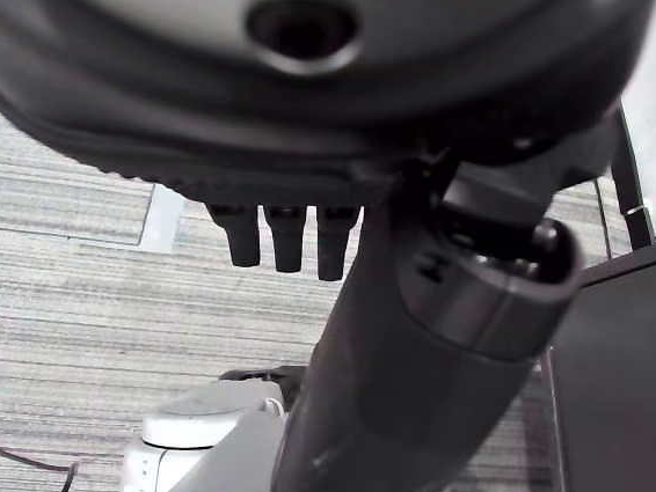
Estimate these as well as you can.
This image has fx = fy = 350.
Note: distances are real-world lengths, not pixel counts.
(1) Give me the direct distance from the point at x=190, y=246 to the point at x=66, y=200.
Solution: about 24.5 centimeters
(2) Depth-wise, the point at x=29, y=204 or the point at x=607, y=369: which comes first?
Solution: the point at x=607, y=369
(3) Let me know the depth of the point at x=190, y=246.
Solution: about 68.0 centimeters
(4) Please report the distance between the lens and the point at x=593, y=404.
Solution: about 34.3 centimeters
